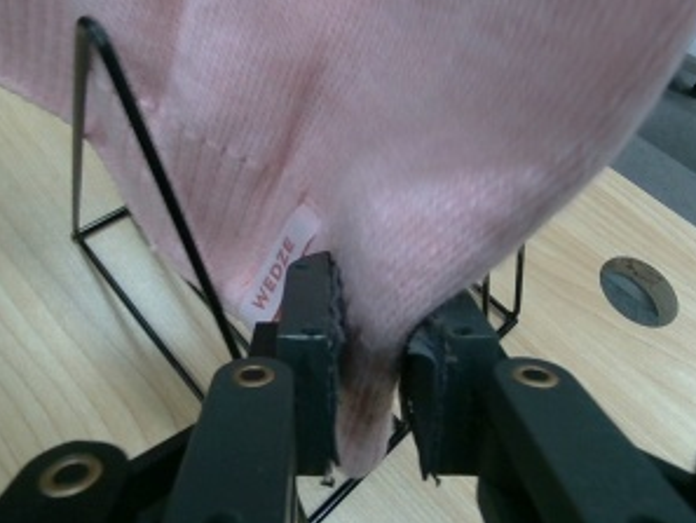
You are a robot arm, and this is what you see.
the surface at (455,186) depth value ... 8.2 cm
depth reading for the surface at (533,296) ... 30.3 cm
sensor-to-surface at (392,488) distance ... 23.0 cm
